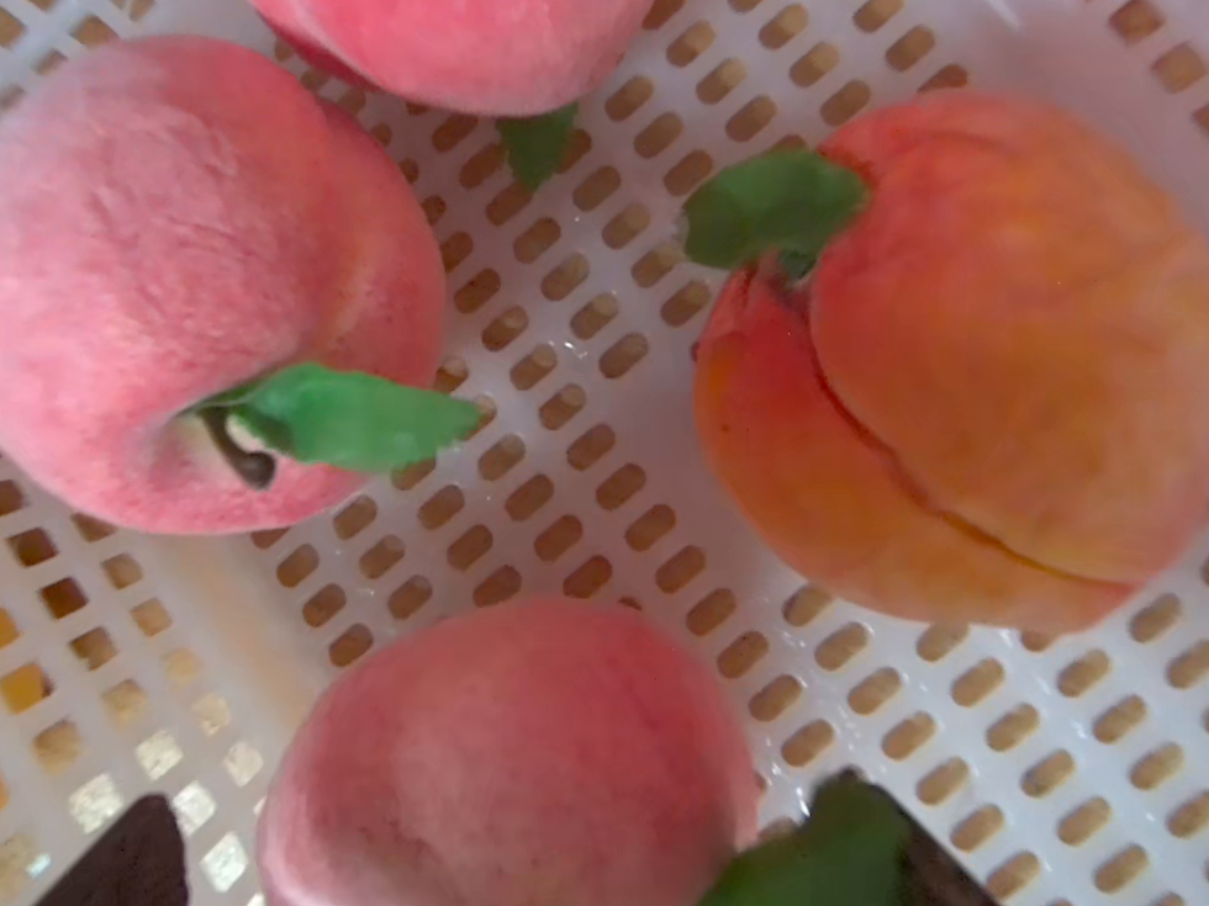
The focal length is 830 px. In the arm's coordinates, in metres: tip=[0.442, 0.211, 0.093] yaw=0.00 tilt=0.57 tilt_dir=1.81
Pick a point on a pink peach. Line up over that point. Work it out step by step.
Pink peach: at (475, 730)
Spot straight below the gripper: (514, 838)
Error right in the image ≈ -0.005 m
Error up in the image ≈ 0.012 m
Image right, in the arm's axes = (cos(yaw), sin(yaw)) = (cos(0.00), sin(0.00)) = (1.000, 0.000)
Image up, in the arm's axes = (-sin(yaw), cos(yaw)) = (0.000, 1.000)
Move = error right × image right + error up × image up = -0.005 × (1.000, 0.000) + 0.012 × (0.000, 1.000) = (-0.005, 0.012) m
Goal = tip + move = (0.442, 0.211) + (-0.005, 0.012) = (0.437, 0.223) m
Length of the move = √((-0.005)² + 0.012²) = 0.013 m
Lined up before the move (within 0.02 m)? 0.013 < 0.02, so yes
